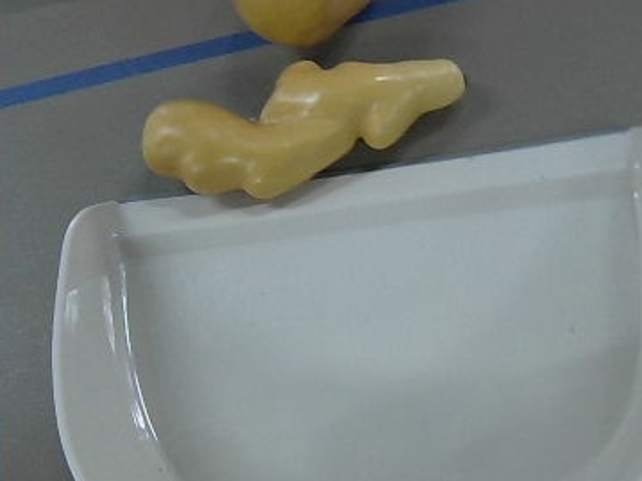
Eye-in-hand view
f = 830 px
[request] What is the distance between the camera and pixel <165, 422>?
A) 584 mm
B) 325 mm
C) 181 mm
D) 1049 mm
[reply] B
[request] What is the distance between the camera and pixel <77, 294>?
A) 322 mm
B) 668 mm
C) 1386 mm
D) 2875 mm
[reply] A
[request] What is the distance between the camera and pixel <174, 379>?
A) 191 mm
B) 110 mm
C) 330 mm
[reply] C
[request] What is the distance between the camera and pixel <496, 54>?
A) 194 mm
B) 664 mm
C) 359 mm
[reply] C
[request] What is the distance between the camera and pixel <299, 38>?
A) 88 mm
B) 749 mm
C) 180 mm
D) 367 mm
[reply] D
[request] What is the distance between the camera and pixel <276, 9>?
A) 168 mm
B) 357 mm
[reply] B
